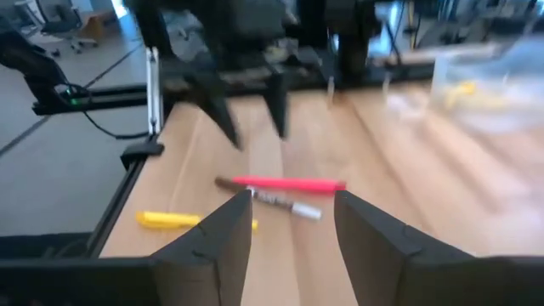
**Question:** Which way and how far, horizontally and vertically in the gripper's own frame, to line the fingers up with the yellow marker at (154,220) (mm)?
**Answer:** left: 133mm, down: 112mm

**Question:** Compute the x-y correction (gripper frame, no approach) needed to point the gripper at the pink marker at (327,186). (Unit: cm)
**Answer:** right: 5.7cm, down: 9.3cm

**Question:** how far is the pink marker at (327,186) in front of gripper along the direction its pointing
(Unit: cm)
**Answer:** about 19.4cm

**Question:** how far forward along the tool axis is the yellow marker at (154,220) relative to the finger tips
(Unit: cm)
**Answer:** about 15.2cm

